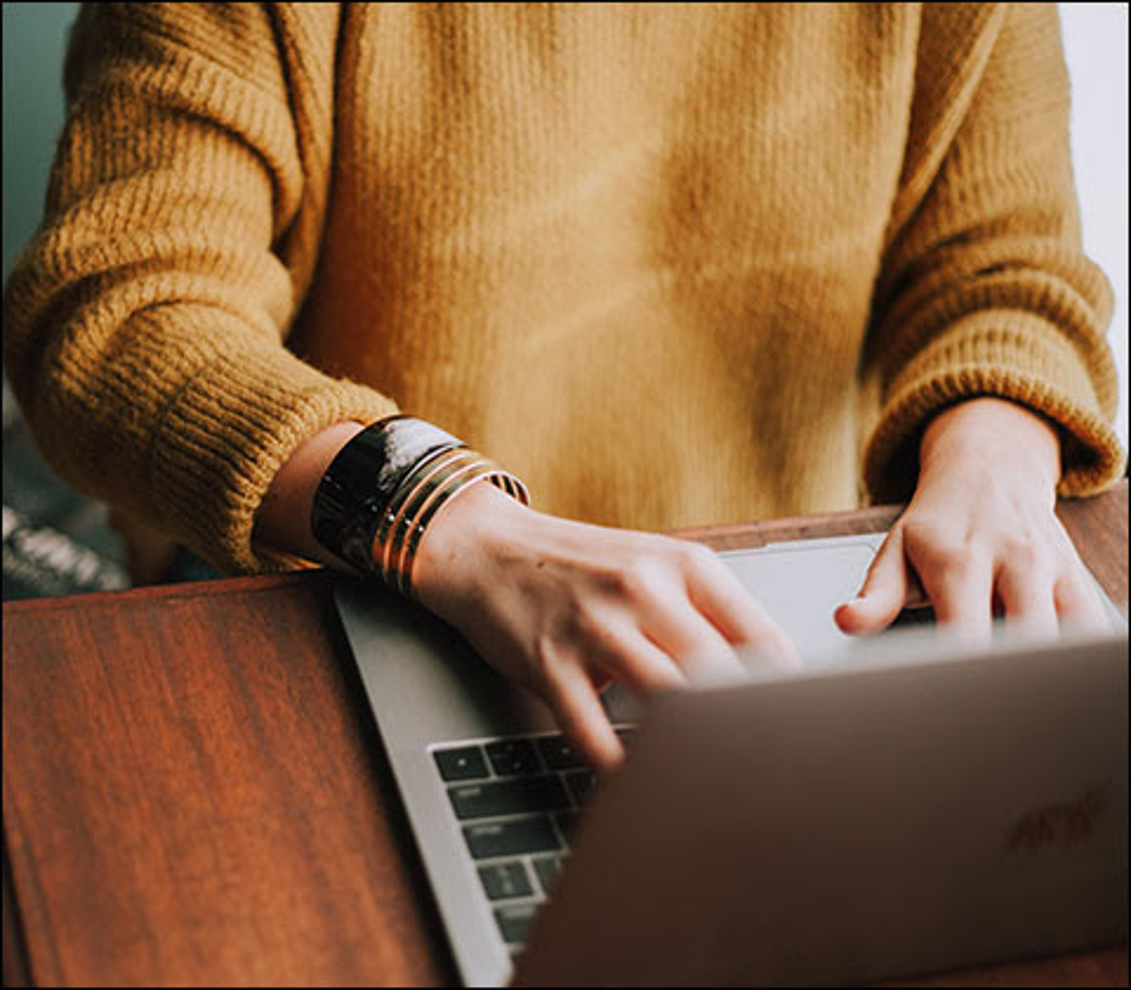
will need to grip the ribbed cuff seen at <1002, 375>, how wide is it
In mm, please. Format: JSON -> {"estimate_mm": 115}
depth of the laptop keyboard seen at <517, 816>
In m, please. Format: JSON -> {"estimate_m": 0.642}
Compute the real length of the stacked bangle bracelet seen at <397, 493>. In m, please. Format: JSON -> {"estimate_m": 0.071}
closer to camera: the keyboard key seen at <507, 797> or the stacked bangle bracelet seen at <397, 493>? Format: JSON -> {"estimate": "keyboard key"}
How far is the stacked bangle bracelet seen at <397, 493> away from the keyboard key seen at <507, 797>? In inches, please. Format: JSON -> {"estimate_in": 6.2}
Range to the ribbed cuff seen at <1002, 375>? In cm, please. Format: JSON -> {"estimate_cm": 89.8}
